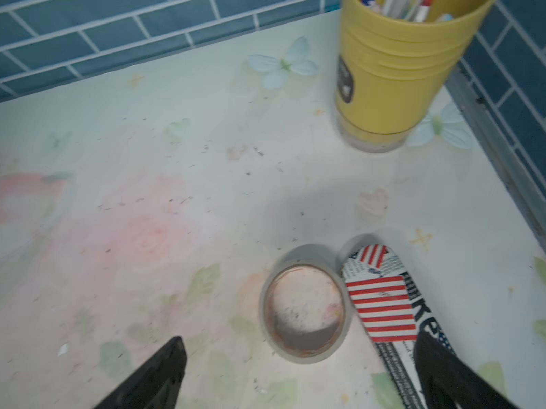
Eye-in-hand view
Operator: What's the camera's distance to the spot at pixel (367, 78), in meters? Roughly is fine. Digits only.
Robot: 0.21
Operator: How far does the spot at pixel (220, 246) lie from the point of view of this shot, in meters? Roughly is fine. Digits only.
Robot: 0.29
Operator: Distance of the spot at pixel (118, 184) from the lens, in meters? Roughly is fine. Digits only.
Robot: 0.34
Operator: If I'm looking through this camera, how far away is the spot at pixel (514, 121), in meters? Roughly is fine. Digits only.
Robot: 0.30
